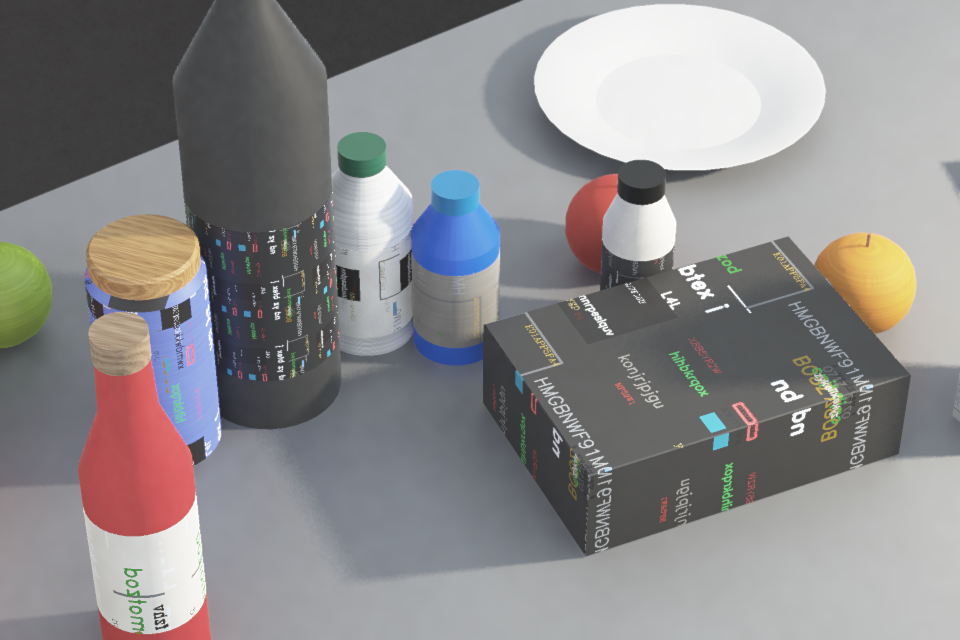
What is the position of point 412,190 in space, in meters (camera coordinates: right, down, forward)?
(-0.047, -0.090, 1.684)

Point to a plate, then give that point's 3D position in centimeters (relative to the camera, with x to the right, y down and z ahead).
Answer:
[680,86], at (14.7, -17.2, 177.4)

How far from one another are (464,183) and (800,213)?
0.292 meters

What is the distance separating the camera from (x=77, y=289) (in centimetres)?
160.1

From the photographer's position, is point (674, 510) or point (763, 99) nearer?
point (674, 510)

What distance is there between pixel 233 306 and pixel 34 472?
0.534 feet

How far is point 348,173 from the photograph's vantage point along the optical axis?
1.479 metres

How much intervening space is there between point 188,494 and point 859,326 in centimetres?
44.2

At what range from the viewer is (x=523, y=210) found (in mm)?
1667

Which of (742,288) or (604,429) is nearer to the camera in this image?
(604,429)

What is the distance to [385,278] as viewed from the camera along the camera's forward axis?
151.3 cm

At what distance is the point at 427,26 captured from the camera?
3.121 meters

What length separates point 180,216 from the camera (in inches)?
65.41

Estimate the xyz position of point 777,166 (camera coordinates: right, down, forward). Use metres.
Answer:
(0.210, -0.108, 1.706)

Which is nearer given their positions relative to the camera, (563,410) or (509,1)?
(563,410)

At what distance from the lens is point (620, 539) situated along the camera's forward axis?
1.417m

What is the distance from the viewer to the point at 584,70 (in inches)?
70.10

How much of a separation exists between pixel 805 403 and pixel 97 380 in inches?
16.98
